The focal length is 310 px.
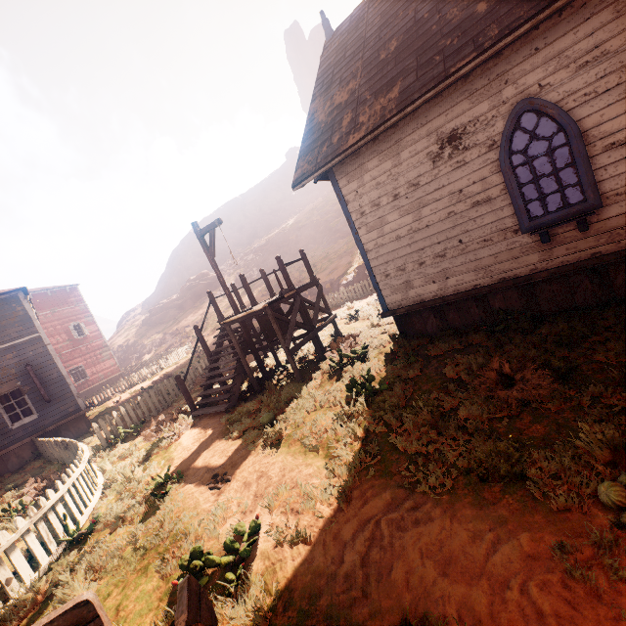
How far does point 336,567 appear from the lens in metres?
3.11

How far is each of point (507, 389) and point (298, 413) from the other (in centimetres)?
400

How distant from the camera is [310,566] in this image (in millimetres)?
3215

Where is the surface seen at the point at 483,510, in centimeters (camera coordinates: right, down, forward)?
(166, 191, 304)

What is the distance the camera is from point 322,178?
8484 millimetres

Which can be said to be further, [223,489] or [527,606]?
[223,489]

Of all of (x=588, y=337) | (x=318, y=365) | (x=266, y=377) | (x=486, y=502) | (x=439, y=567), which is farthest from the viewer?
(x=266, y=377)

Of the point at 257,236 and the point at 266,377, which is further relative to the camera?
the point at 257,236

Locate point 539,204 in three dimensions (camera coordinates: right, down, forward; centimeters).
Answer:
(982, -469, 1358)

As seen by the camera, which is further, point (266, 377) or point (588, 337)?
point (266, 377)

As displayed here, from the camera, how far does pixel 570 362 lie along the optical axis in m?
4.57

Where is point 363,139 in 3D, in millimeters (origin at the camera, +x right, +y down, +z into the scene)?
(1083, -3731, 6727)

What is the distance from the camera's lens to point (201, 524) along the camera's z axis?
4613 mm

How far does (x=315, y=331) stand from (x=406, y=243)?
3913mm

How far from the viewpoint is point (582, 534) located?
249 cm

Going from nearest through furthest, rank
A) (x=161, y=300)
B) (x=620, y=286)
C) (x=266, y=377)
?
(x=620, y=286), (x=266, y=377), (x=161, y=300)

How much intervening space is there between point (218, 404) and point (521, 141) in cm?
1592

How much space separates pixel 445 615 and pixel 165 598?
312 cm

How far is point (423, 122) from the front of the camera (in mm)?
6422

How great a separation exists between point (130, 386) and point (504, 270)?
2629 cm

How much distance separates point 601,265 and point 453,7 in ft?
19.3

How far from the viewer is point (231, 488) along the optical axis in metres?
5.18

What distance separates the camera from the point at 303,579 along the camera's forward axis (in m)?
3.11
